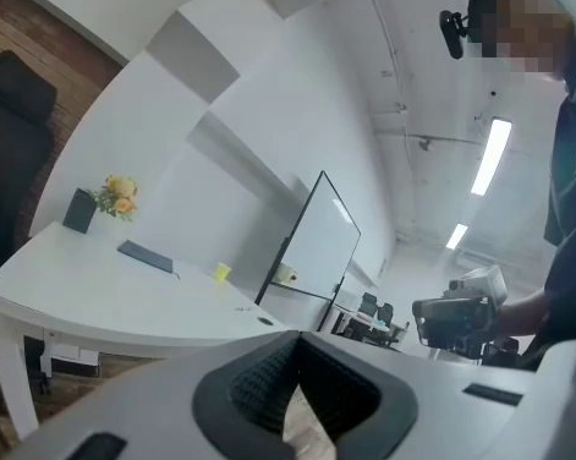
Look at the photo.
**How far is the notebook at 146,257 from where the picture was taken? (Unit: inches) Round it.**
24 in

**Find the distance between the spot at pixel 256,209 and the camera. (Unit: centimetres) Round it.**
135 cm

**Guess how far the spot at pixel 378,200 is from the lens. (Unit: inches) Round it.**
118 in

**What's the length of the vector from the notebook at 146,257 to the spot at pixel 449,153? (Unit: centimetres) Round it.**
352 cm

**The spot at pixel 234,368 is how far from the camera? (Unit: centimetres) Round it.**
6 cm

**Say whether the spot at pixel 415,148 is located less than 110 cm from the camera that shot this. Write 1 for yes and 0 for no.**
0

